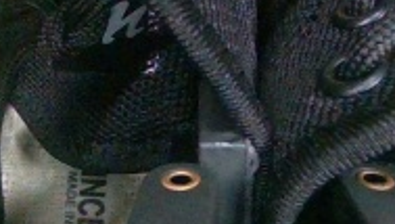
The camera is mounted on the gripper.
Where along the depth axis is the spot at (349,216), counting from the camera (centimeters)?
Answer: 7.0 centimeters.
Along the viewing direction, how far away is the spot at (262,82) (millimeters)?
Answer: 94 millimeters.
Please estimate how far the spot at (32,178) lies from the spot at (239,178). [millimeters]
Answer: 75 millimeters.
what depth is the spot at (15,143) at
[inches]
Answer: 5.3 inches.
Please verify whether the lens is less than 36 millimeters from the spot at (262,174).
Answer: Nope.
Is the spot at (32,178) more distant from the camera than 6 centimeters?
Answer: Yep.
